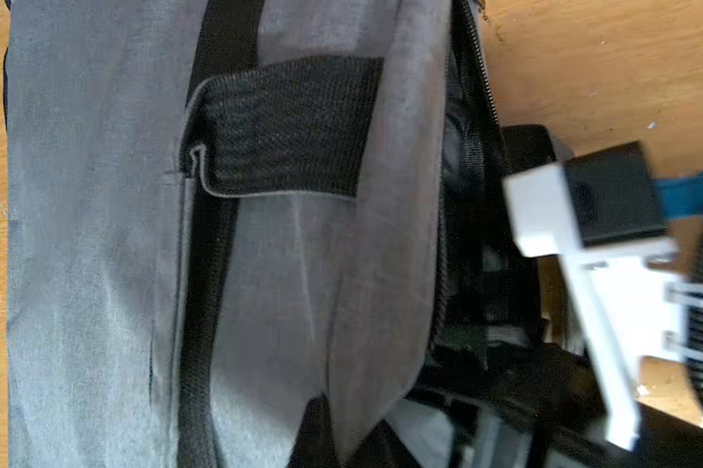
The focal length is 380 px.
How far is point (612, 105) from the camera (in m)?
0.225
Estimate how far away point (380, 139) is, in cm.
9.6
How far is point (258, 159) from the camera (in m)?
0.113
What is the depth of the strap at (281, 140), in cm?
10.5
